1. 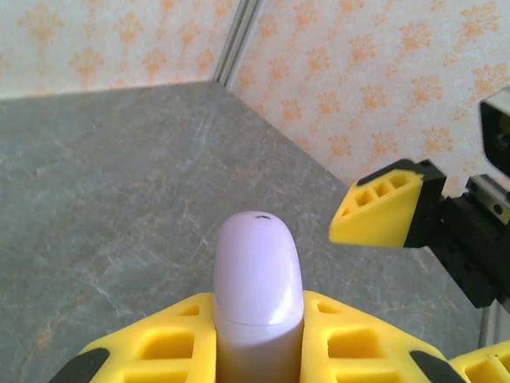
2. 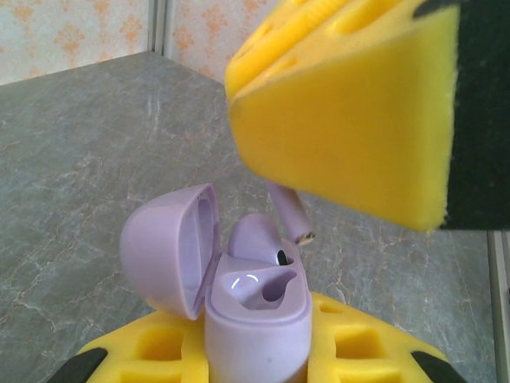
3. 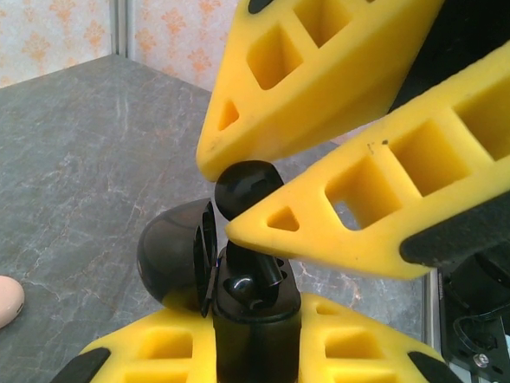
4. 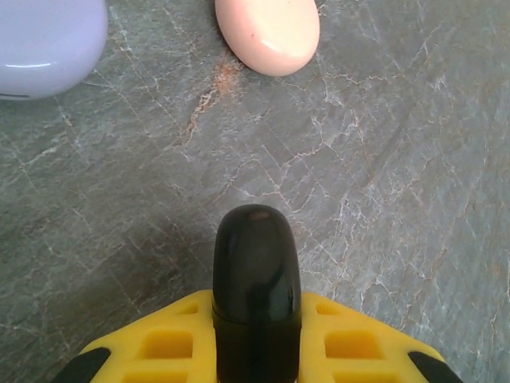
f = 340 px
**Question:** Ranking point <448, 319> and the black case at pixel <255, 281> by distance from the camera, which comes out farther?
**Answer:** Point <448, 319> is farther.

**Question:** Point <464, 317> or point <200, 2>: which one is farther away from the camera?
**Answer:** Point <464, 317> is deeper.

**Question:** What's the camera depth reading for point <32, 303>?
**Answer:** About 0.088 m from the camera.

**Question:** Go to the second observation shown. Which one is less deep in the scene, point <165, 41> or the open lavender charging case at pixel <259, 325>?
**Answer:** The open lavender charging case at pixel <259, 325> sits closer.

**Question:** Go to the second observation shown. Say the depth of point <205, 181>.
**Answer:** It's roughly 0.433 m from the lens.

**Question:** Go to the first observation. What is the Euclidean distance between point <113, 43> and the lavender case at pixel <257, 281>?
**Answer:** 0.622 m

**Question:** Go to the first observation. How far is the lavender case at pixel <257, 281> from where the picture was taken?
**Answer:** Looks like 0.070 m.

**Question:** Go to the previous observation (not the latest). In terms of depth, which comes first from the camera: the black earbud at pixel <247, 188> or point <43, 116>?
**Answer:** The black earbud at pixel <247, 188> is nearer.

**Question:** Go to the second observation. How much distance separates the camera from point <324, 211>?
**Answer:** Somewhere near 0.444 m.

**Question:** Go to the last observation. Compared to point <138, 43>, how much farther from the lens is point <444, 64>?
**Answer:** My estimate is 0.160 m.

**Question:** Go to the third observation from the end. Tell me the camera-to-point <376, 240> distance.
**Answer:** The depth is 0.427 m.

